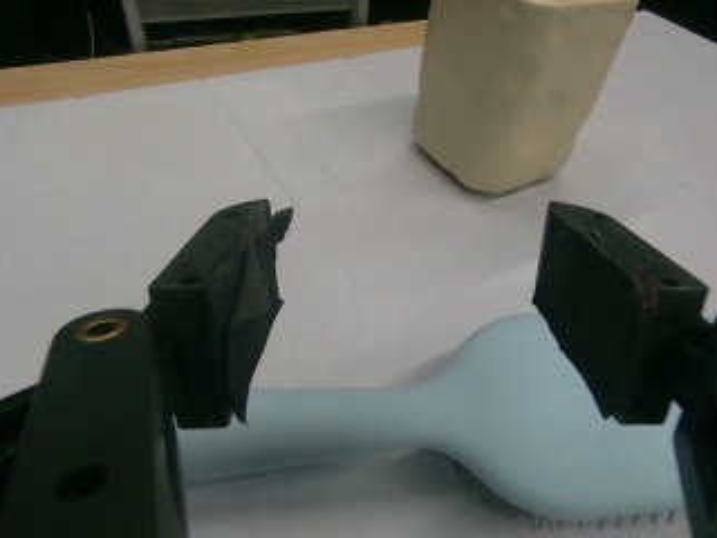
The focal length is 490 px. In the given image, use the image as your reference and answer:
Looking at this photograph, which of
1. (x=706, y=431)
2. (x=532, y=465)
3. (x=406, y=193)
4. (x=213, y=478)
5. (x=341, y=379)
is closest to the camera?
(x=706, y=431)

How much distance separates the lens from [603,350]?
0.086 meters

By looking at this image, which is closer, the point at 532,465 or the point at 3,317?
the point at 532,465

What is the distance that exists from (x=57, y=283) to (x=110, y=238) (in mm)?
32

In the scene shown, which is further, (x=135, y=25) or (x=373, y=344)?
(x=135, y=25)

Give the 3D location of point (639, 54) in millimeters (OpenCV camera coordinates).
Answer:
(283, -215, 471)

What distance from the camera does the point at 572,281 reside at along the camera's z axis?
9.6 centimetres

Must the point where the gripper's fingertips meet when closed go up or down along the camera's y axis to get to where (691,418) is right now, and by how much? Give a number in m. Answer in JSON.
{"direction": "down", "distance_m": 0.028}

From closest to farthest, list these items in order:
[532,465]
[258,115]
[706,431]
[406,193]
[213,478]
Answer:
[706,431] → [532,465] → [213,478] → [406,193] → [258,115]

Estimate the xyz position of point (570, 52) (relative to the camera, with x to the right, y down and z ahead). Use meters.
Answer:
(0.101, -0.103, 0.225)

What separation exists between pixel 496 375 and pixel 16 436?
0.129m

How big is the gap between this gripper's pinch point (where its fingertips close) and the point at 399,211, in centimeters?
16.4

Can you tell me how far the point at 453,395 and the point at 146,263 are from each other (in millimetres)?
154

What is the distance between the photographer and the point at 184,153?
29.1 cm

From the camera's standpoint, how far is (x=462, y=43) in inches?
9.39

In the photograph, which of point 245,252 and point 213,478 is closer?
point 245,252

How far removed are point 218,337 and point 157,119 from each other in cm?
27.7

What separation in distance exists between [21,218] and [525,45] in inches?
9.95

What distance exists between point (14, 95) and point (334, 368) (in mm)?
330

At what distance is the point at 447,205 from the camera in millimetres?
277

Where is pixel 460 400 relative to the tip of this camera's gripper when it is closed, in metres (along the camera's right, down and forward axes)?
(0.022, 0.046, 0.046)

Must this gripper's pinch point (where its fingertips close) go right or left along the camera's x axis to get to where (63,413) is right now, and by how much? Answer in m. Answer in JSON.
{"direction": "left", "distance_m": 0.045}

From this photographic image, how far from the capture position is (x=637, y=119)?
1.222 ft

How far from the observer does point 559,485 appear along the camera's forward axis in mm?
137

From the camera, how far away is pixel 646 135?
0.357 metres

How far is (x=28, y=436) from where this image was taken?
0.186 feet

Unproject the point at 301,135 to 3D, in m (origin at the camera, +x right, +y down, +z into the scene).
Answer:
(-0.036, -0.086, 0.315)
